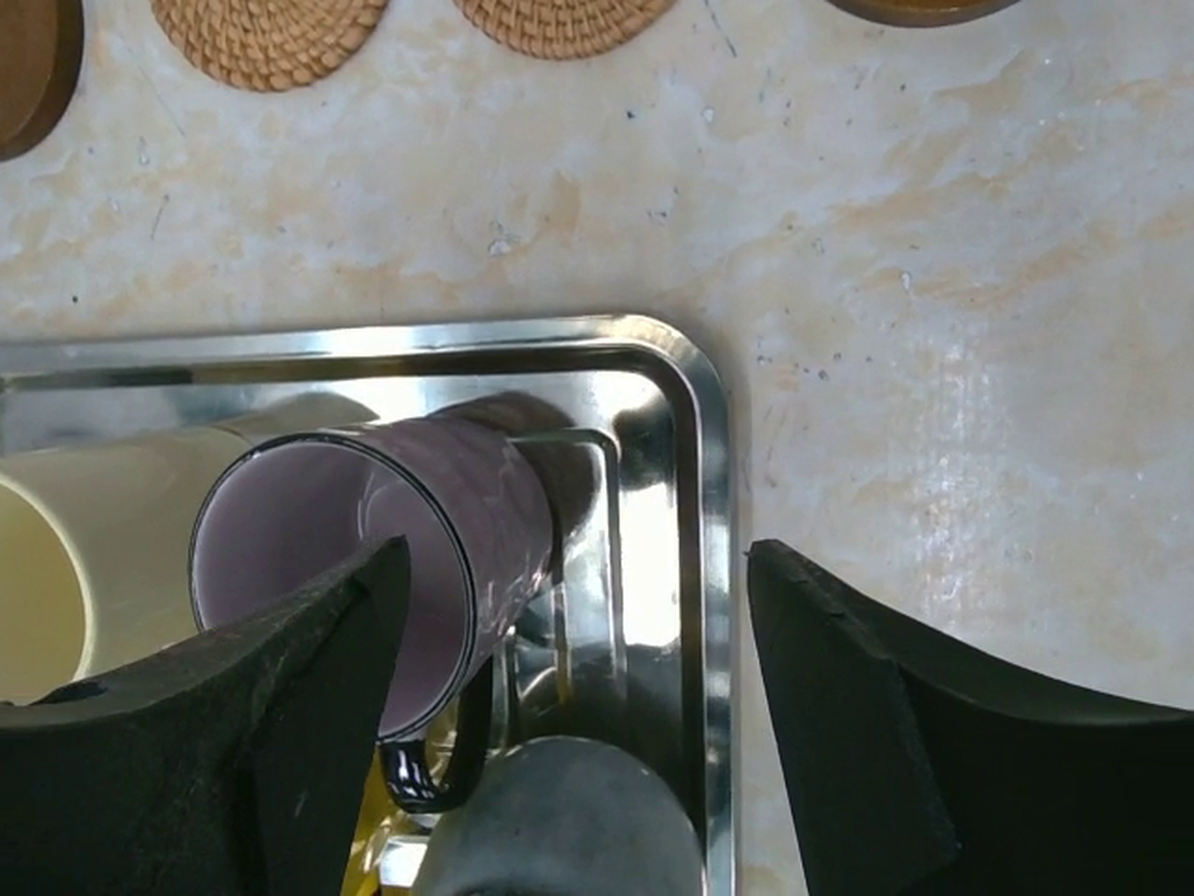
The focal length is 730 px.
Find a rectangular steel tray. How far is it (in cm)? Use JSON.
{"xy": [627, 643], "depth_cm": 27.3}
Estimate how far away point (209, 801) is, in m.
0.071
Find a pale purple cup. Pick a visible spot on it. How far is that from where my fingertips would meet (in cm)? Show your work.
Where the fingertips would meet: pixel (578, 553), depth ≈ 14.9 cm
Pale purple cup: pixel (444, 484), depth ≈ 19.5 cm
Ahead = object depth − fingertip depth = 19.5 − 14.9 = 4.6 cm
Right of the fingertips ≈ -3.7 cm
Down from the fingertips ≈ -1.2 cm
Total distance = √(ahead² + right² + down²) = √(4.6² + (-3.7)² + (-1.2)²) = 6.0 cm
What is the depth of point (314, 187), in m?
0.274
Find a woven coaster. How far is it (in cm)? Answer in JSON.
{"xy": [254, 45], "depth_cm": 26.5}
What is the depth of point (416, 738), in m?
0.208
